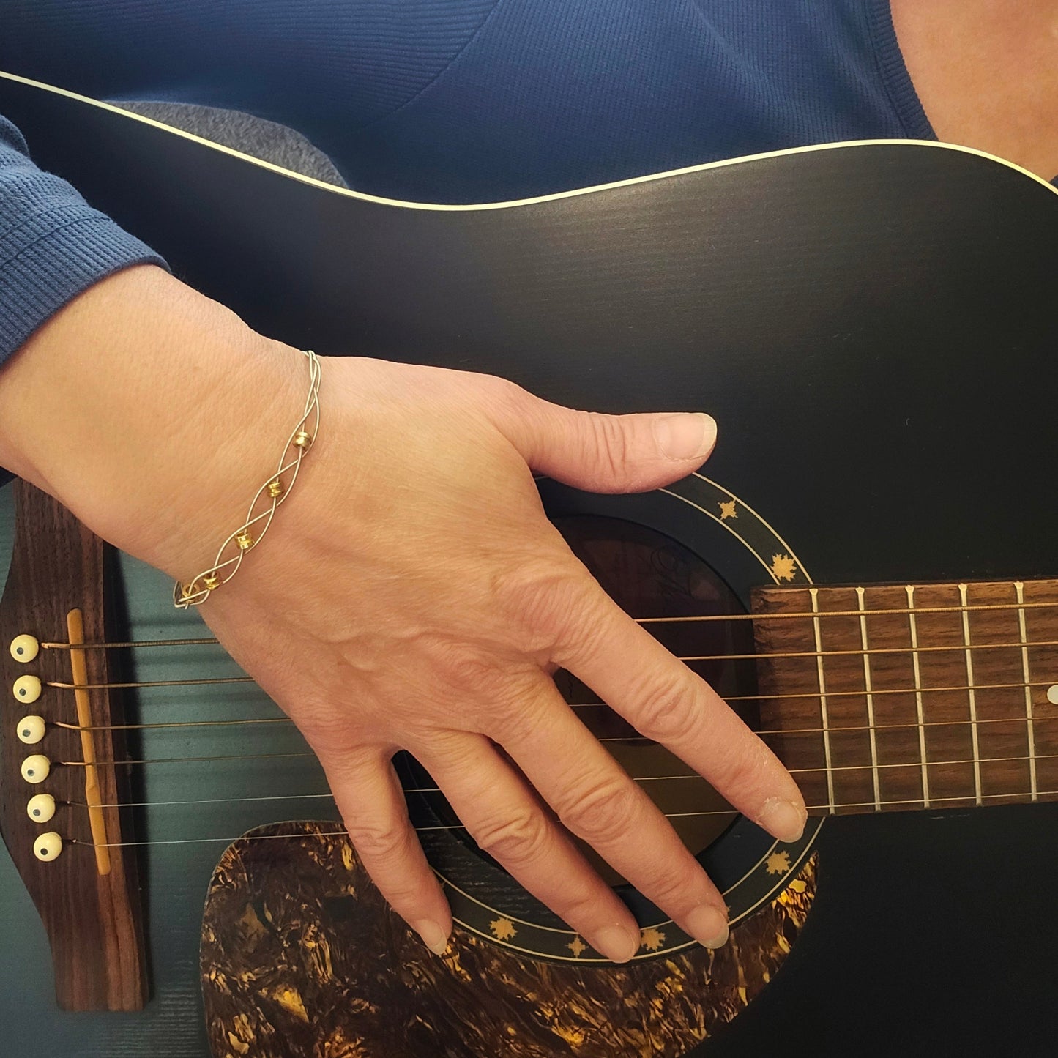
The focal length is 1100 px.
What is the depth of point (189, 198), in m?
0.278
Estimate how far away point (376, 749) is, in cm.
26.5
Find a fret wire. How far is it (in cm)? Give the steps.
Position in the image: (919, 694)
Opposite edges: (909, 584), (928, 806)
Apparent span = sqrt((928 - 909)^2 + (806 - 584)^2) = 223 px
True span: about 5.6 cm
Depth = focal length * true span / apparent span = 1100 * 5.6 / 223 = 27.6 cm
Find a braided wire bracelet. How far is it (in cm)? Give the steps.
Position in the image: (259, 504)
Opposite edges: (198, 605), (318, 360)
Apparent span = sqrt((318 - 198)^2 + (605 - 360)^2) = 273 px
True span: about 6.0 cm
Depth = focal length * true span / apparent span = 1100 * 6.0 / 273 = 24.2 cm
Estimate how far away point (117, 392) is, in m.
0.230
